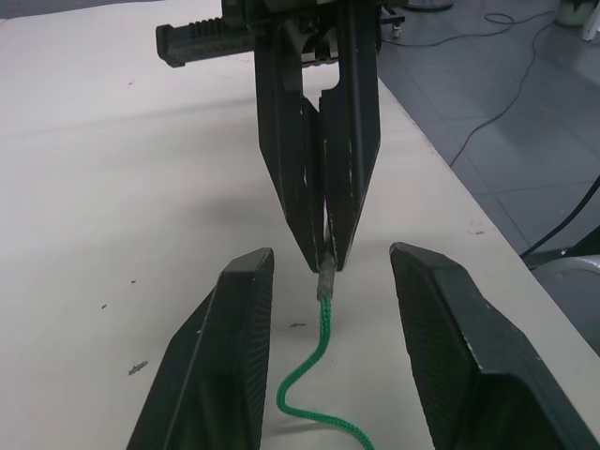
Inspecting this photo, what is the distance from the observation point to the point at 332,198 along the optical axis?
0.326 feet

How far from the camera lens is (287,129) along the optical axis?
102 mm

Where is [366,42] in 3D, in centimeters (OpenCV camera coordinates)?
(1.8, -4.9, 10.0)

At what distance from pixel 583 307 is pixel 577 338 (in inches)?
7.26

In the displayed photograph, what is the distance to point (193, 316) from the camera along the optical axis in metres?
0.07

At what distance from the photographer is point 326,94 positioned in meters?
0.10

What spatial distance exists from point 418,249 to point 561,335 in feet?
0.30

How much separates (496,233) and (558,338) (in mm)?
54

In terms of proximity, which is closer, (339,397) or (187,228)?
(339,397)

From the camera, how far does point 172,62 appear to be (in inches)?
5.74

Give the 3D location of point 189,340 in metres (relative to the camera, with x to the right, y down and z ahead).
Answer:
(-0.020, 0.021, 0.065)

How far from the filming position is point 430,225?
0.18 meters

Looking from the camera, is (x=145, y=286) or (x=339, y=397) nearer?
(x=339, y=397)

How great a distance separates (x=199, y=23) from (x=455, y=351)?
0.438 feet

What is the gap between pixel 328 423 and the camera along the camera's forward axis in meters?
0.11

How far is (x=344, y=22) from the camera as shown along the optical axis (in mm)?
102

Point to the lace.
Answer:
[310, 361]

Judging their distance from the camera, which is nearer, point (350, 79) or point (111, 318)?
point (350, 79)
